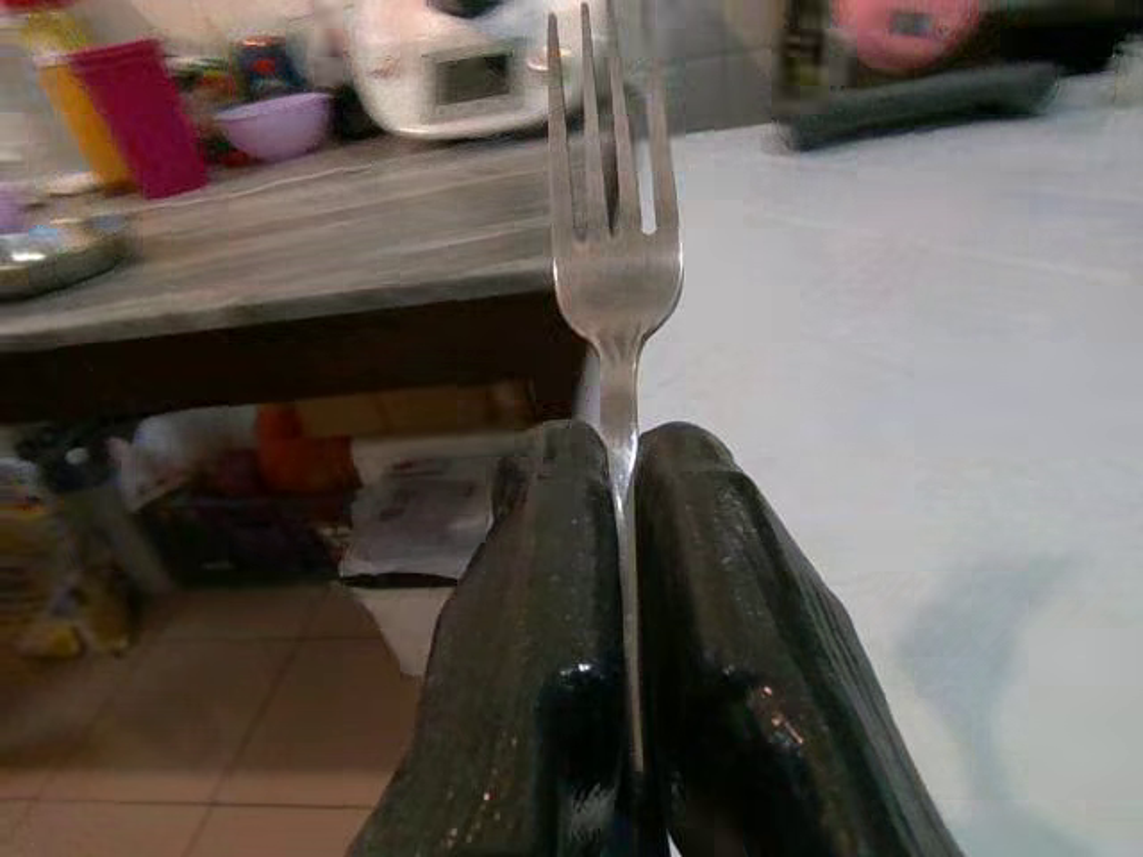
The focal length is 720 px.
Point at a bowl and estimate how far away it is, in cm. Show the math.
Pixel: (275, 129)
Endpoints: (228, 139), (329, 118)
Apparent size = √((329 - 228)² + (139 - 118)²) = 103 px
True size ≈ 12.6 cm
Distance from the camera = focal length · true size / apparent size = 720 · 12.6 / 103 = 88.1 cm
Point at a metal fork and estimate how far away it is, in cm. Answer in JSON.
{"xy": [617, 272], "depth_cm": 12.2}
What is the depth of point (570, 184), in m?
0.130
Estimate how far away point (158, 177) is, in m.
0.841
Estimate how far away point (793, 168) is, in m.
0.523
